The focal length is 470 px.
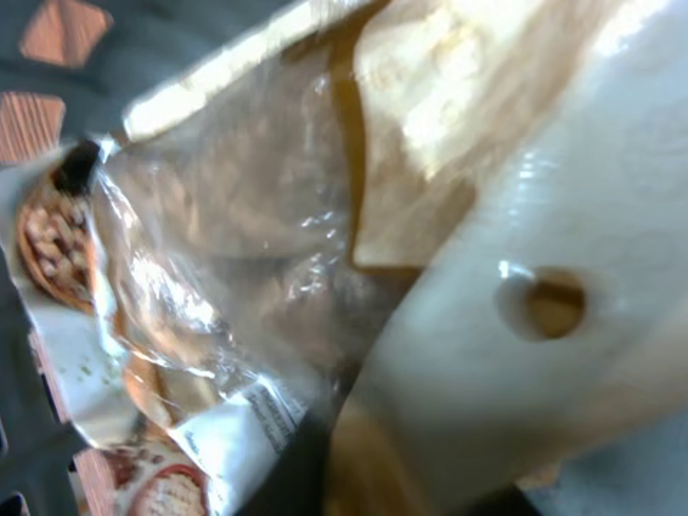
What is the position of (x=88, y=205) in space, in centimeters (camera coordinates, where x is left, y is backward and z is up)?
(6.1, -11.7, 1.3)

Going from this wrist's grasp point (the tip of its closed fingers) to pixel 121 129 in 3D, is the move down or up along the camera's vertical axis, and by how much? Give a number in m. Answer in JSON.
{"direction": "up", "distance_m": 0.065}

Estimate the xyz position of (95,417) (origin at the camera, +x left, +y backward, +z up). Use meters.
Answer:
(0.063, -0.123, -0.041)

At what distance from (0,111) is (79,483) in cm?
9.3

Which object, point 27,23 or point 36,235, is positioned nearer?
point 27,23

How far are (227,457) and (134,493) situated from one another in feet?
0.159

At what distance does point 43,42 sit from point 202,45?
31 millimetres

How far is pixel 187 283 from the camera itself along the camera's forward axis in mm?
111

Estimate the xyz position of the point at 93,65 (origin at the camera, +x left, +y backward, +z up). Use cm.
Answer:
(5.6, -10.9, 4.3)

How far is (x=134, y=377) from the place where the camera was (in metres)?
0.111

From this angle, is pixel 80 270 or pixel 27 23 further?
pixel 80 270

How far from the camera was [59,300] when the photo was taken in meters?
0.119

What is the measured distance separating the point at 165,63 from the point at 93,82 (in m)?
0.017

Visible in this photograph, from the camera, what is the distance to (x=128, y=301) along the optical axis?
11.3cm

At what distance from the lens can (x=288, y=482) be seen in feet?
0.213

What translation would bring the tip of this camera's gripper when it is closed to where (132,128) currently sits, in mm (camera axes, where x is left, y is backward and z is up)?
(58, -22, 65)

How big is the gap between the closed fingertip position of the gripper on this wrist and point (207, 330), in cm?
4.5

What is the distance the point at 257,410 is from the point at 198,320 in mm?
25

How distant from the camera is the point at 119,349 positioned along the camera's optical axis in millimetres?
113

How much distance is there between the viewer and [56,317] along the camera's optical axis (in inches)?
4.68

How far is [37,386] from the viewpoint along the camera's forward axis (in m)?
0.119

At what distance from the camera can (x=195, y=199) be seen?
4.47 inches

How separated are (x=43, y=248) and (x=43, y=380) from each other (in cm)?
3.3
